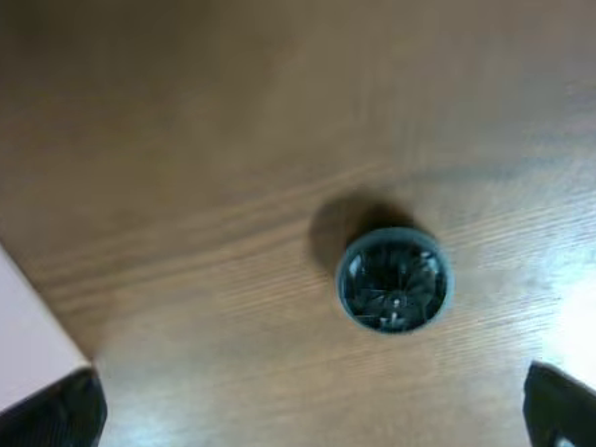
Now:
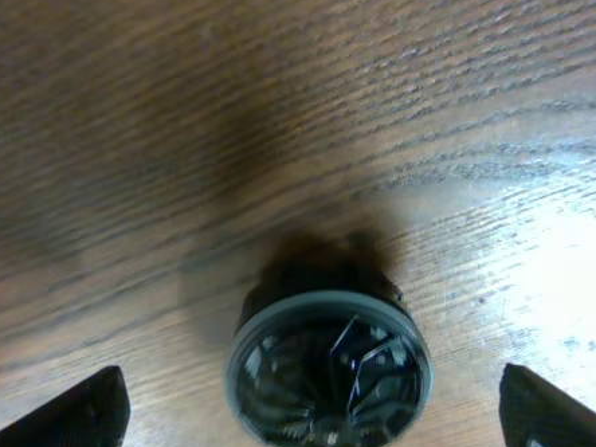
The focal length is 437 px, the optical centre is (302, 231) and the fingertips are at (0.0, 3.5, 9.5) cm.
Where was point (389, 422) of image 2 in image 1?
[426, 308]
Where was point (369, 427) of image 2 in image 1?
[414, 309]
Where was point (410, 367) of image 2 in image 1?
[440, 274]
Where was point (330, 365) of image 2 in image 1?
[397, 271]
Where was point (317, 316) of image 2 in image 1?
[391, 242]
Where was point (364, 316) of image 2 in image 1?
[417, 244]
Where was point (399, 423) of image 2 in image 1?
[432, 310]
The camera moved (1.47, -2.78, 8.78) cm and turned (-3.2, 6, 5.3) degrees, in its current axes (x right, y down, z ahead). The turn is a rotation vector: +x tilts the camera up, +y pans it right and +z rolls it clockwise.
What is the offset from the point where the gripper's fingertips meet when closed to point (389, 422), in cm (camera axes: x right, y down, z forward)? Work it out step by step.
In image 1: (426, 308)
Lens distortion: small
Without the rotation = (426, 308) rotated by (3.2, -6, -5.3) degrees = (382, 272)
Parallax in y = 272 - 422 = -150 px
Pixels from centre = 272 - 231 = 41 px
Depth = (focal length * move down - pixels from centre * move ahead) / parallax = (437 * (-2.78) - 41 * 8.78) / (-150) = (-1214.86 - 359.98) / (-150) = -1574.84 / (-150) = 10.5 cm
Right of the camera = (x - centre x) * depth / focal length = (389 - 302) * 10.5 / 437 = 2.1 cm
Down from the camera = (y - centre y) * depth / focal length = (422 - 231) * 10.5 / 437 = 4.6 cm
Offset = (right, down, depth) - fingertips = (2.1, 4.6, 10.5) - (0.0, 3.5, 9.5) = (2.1, 1.1, 1.0) cm
Between the fingers? maybe
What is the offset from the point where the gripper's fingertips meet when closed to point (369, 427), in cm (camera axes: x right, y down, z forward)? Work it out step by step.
In image 1: (414, 309)
Lens distortion: small
Without the rotation = (414, 309) rotated by (3.2, -6, -5.3) degrees = (371, 274)
Parallax in y = 274 - 427 = -153 px
Pixels from centre = 274 - 231 = 43 px
Depth = (focal length * move down - pixels from centre * move ahead) / parallax = (437 * (-2.78) - 43 * 8.78) / (-153) = (-1214.86 - 377.54) / (-153) = -1592.4 / (-153) = 10.4 cm
Right of the camera = (x - centre x) * depth / focal length = (369 - 302) * 10.4 / 437 = 1.6 cm
Down from the camera = (y - centre y) * depth / focal length = (427 - 231) * 10.4 / 437 = 4.7 cm
Offset = (right, down, depth) - fingertips = (1.6, 4.7, 10.4) - (0.0, 3.5, 9.5) = (1.6, 1.2, 0.9) cm
Between the fingers? maybe
